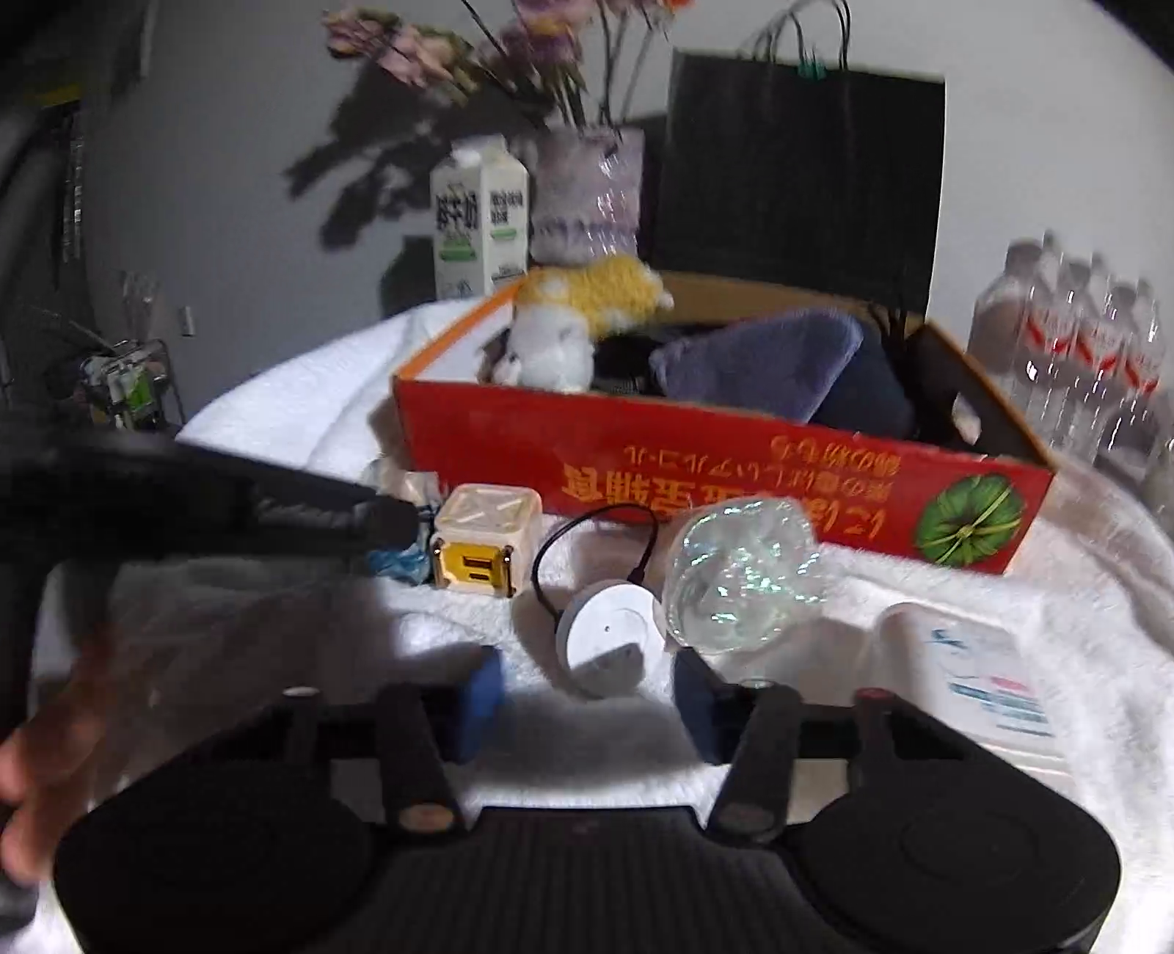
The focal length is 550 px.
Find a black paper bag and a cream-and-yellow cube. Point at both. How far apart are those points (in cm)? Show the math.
Black paper bag: at (800, 180), depth ≈ 36.8 cm
Cream-and-yellow cube: at (486, 534), depth ≈ 21.4 cm
Offset across the image ≈ 36.8 cm
Depth offset = 36.8 - 21.4 = 15.4 cm
Distance = √(offset across the image² + depth offset²) = √(36.8² + 15.4²) = 39.9 cm
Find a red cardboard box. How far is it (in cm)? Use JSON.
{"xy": [955, 508], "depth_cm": 20.6}
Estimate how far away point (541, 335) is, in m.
0.320
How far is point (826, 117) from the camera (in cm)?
32.9
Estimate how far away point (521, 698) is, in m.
0.164
